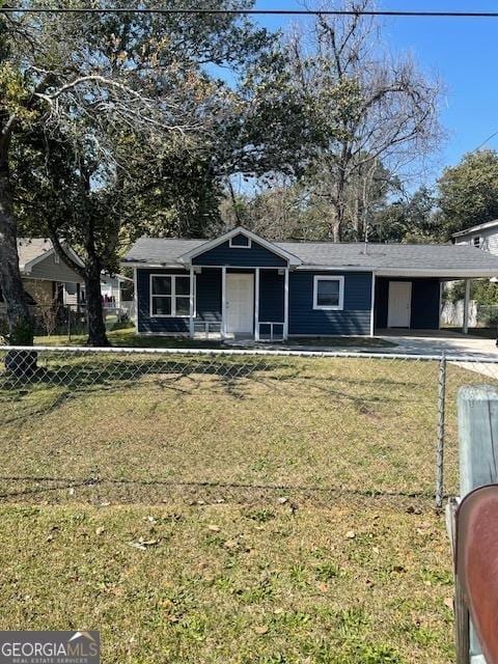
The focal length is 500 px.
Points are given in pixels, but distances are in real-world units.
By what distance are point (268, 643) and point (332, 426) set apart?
151 inches

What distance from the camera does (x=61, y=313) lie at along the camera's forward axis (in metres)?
20.8

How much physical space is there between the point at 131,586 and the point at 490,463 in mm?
2106

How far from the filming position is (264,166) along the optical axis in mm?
11344

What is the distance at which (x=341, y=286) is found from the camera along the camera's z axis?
17781mm

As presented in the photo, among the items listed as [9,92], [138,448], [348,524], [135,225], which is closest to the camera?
[348,524]

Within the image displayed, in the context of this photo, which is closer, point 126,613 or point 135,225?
point 126,613

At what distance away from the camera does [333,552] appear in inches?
125

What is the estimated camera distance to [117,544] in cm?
325

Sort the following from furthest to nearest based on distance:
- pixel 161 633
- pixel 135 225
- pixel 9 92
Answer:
pixel 135 225
pixel 9 92
pixel 161 633

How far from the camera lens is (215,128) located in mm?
9383

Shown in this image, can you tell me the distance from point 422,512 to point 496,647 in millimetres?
2779

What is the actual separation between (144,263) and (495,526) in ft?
53.0

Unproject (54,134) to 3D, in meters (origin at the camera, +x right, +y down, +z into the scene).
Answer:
(-3.80, -3.86, 9.69)

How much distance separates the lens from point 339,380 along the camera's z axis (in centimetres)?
910

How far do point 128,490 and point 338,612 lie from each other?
2119mm

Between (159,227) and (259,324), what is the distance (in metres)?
12.5

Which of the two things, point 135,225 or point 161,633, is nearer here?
point 161,633

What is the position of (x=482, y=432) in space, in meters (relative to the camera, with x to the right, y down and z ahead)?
(0.80, 0.34, 1.70)

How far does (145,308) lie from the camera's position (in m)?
17.4

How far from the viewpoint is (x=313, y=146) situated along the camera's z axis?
1109 cm

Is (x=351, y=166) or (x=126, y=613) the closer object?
(x=126, y=613)

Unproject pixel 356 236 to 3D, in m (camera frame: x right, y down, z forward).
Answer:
(7.39, -6.61, 34.19)
